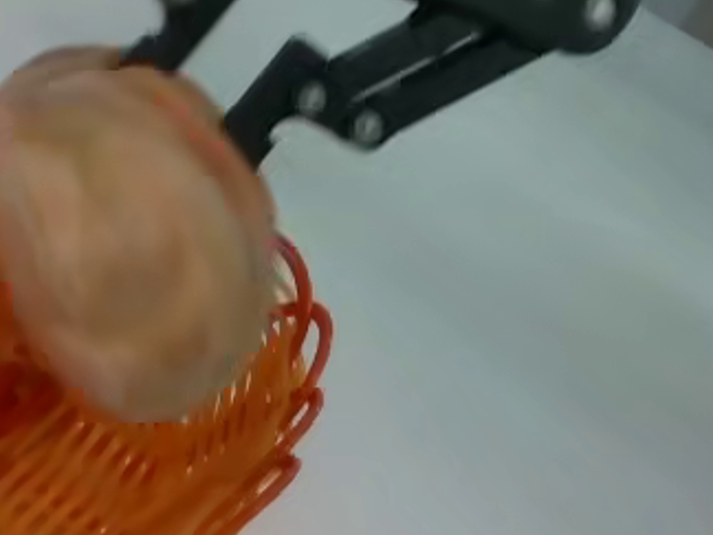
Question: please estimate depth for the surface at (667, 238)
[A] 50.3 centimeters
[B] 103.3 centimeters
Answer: A

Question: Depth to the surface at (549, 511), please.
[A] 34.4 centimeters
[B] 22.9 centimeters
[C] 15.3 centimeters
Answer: A

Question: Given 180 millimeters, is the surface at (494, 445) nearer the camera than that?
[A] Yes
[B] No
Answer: B

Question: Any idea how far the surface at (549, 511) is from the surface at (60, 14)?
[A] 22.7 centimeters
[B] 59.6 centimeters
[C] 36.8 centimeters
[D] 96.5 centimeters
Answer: A

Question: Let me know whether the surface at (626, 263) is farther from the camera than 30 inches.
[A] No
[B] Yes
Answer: A

